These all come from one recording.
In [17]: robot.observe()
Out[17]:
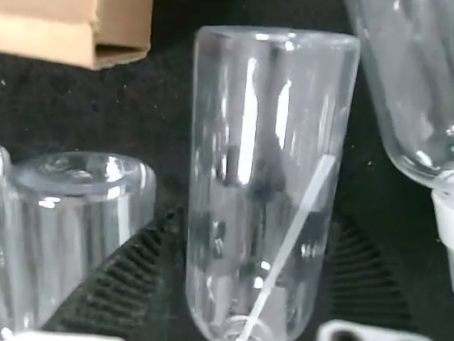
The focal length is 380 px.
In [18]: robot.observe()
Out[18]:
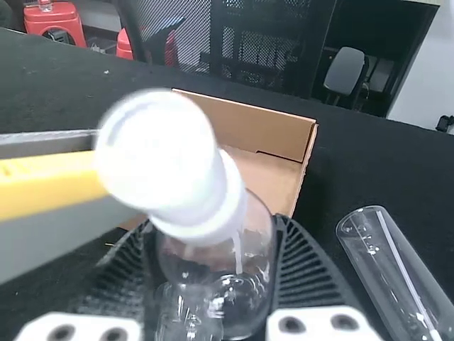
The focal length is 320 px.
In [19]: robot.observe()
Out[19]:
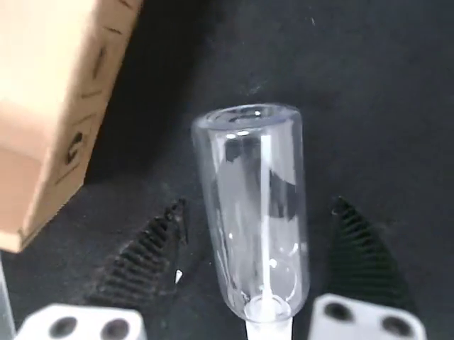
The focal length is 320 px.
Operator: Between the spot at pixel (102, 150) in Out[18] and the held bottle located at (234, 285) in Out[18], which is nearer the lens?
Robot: spot at pixel (102, 150) in Out[18]
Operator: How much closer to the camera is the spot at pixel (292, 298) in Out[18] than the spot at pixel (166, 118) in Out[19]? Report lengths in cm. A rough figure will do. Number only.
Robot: 5
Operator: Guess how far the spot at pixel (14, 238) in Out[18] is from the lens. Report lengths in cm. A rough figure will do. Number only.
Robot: 7
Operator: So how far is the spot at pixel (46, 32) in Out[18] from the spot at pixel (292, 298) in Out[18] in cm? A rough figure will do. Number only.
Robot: 195
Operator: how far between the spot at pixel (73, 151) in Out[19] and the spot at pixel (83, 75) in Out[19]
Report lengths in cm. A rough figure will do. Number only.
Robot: 3
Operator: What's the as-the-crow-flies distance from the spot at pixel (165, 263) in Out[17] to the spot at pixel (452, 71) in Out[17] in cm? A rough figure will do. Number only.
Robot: 9
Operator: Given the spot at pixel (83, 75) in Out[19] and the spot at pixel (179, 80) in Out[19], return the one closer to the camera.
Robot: spot at pixel (83, 75) in Out[19]
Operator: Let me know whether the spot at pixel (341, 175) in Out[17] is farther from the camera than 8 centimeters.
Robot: yes
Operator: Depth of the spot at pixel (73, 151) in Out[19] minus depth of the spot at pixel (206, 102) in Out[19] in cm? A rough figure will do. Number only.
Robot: -3
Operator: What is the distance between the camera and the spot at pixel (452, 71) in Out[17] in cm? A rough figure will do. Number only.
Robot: 10
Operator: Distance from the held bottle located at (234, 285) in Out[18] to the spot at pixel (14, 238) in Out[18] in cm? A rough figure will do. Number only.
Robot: 7
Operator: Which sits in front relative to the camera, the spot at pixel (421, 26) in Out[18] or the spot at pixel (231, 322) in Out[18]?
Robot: spot at pixel (231, 322) in Out[18]
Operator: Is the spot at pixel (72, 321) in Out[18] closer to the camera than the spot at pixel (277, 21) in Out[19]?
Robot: yes
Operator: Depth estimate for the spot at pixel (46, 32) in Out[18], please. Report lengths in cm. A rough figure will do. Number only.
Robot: 164
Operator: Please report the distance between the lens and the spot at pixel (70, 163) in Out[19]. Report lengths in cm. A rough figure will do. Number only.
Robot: 11
